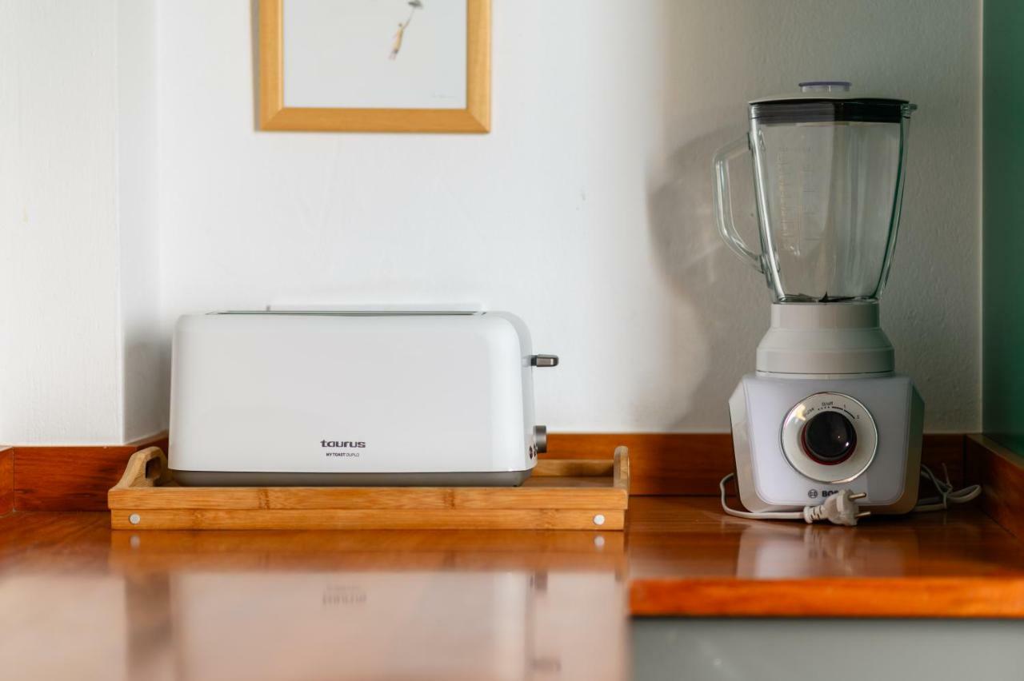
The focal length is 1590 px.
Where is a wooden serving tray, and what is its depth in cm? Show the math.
Location: (377, 504)
Endpoints: (110, 504), (627, 500)
Apparent span = √((627 − 110)² + (504 − 500)²) = 517 px
Real span ≈ 48.5 cm
Depth = focal length × real span ÷ apparent span = 1590 × 48.5 ÷ 517 = 149.2 cm
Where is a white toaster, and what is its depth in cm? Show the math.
Location: (354, 400)
Endpoints: (172, 396), (531, 400)
Apparent span = √((531 − 172)² + (400 − 396)²) = 359 px
Real span ≈ 34.0 cm
Depth = focal length × real span ÷ apparent span = 1590 × 34.0 ÷ 359 = 150.6 cm
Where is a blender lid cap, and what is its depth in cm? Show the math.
Location: (830, 105)
Endpoints: (750, 105), (915, 105)
Apparent span = 915 − 750 = 165 px
Real span ≈ 16.0 cm
Depth = focal length × real span ÷ apparent span = 1590 × 16.0 ÷ 165 = 154.2 cm
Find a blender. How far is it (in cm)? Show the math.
Location: (825, 308)
Endpoints: (818, 84), (834, 519)
Apparent span = √((834 − 818)² + (519 − 84)²) = 435 px
Real span ≈ 41.7 cm
Depth = focal length × real span ÷ apparent span = 1590 × 41.7 ÷ 435 = 152.4 cm
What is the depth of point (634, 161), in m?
1.648
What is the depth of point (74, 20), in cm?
155.3
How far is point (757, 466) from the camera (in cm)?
149.0
